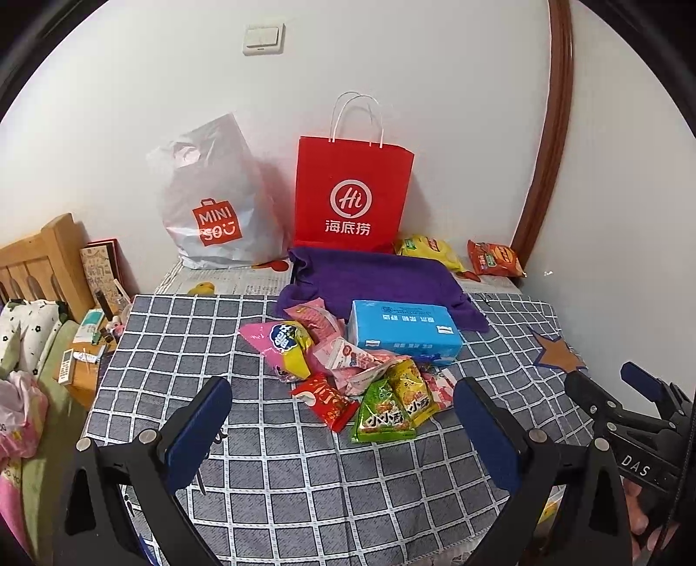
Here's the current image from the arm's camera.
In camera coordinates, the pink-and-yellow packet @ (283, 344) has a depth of 0.315 metres.
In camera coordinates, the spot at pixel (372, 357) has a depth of 0.320 metres.
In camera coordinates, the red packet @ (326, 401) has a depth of 0.293 metres.
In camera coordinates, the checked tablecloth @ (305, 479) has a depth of 0.237 metres.
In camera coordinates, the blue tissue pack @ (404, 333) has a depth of 0.358 metres.
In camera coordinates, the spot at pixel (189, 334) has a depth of 0.375 metres.
